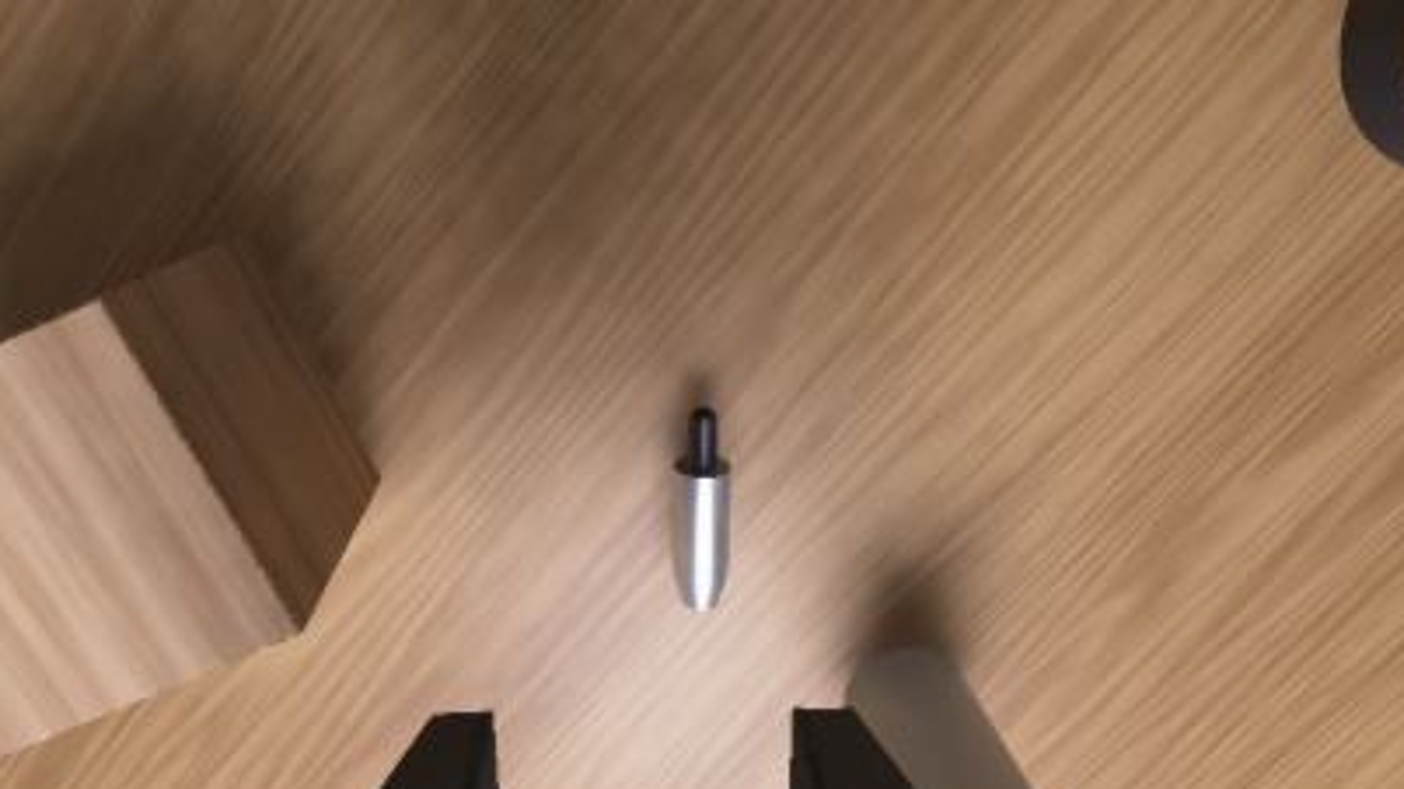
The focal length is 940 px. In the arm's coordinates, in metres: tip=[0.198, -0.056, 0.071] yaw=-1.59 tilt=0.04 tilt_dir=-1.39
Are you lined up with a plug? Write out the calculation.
Plug: pixel (700, 514)
Where the gripper would land: (629, 568)
Error right in the image ≈ 0.014 m
Error up in the image ≈ 0.016 m
Image right, in the arm's axes = (cos(yaw), sin(yaw)) = (cos(-1.59), sin(-1.59)) = (-0.019, -1.000)
Image up, in the arm's axes = (-sin(yaw), cos(yaw)) = (1.000, -0.019)
Move = error right × image right + error up × image up = 0.014 × (-0.019, -1.000) + 0.016 × (1.000, -0.019) = (0.016, -0.014) m
Target = tip + move = (0.198, -0.056) + (0.016, -0.014) = (0.214, -0.070) m
Length of the move = √(0.016² + (-0.014)²) = 0.021 m
Lined up (within 0.02 m)? 0.021 ≥ 0.02, so no
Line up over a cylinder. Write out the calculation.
Cylinder: pixel (958, 762)
Where the gripper would land: (629, 568)
Error right in the image ≈ 0.055 m
Error up in the image ≈ -0.021 m
Image right, in the arm's axes = (cos(yaw), sin(yaw)) = (cos(-1.59), sin(-1.59)) = (-0.019, -1.000)
Image up, in the arm's axes = (-sin(yaw), cos(yaw)) = (1.000, -0.019)
Move = error right × image right + error up × image up = 0.055 × (-0.019, -1.000) + (-0.021) × (1.000, -0.019) = (-0.022, -0.055) m
Target = tip + move = (0.198, -0.056) + (-0.022, -0.055) = (0.176, -0.111) m
Length of the move = √((-0.022)² + (-0.055)²) = 0.059 m
Lined up before moving (within 0.02 m)? 0.059 ≥ 0.02, so no
